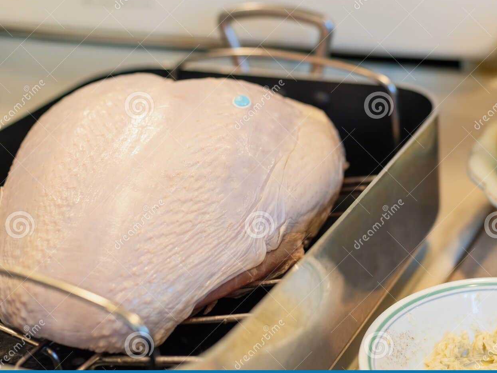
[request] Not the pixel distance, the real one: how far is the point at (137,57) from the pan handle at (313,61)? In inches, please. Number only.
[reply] 9.8
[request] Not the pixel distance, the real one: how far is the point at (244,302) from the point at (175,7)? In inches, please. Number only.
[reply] 12.7
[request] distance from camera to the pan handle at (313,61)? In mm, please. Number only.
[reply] 731
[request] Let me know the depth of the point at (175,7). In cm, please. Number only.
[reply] 84.4
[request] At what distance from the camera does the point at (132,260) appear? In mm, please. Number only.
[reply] 560
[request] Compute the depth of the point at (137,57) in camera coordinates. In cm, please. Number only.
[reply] 91.7
